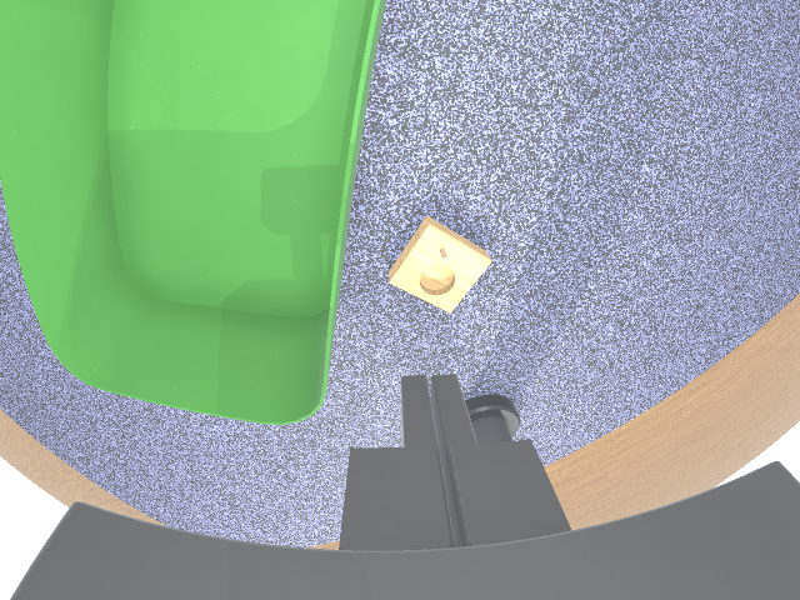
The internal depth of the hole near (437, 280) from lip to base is 0.3 inches.
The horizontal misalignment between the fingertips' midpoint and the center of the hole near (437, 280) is 3.1 inches.
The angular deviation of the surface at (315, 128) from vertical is 90 deg.
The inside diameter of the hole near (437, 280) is 1.2 inches.
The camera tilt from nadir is 33 deg.
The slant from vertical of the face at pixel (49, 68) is 0 deg.
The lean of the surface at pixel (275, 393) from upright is 0 deg.
